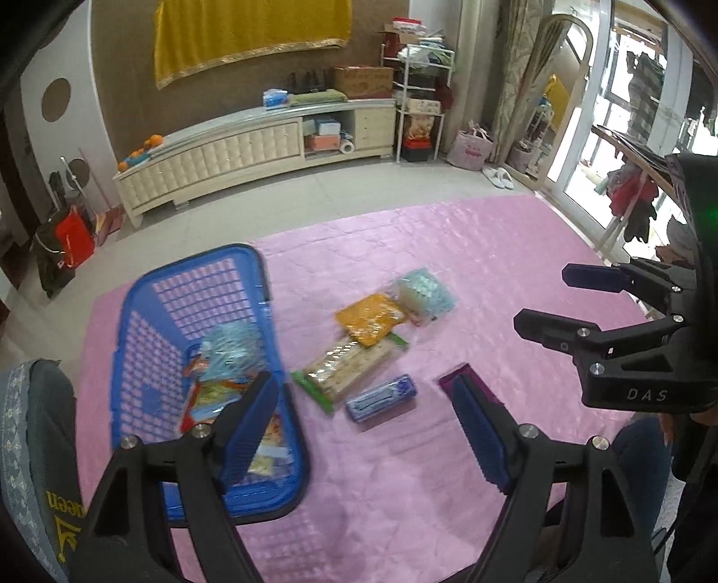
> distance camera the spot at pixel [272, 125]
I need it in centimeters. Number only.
119.7
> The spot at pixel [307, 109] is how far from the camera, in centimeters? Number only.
119.9
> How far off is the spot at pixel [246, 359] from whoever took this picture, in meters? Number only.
0.279
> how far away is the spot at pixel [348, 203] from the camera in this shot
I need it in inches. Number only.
52.0
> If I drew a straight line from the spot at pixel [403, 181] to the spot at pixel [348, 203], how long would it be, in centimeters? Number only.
40.8
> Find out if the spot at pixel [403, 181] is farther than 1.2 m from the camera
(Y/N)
Y
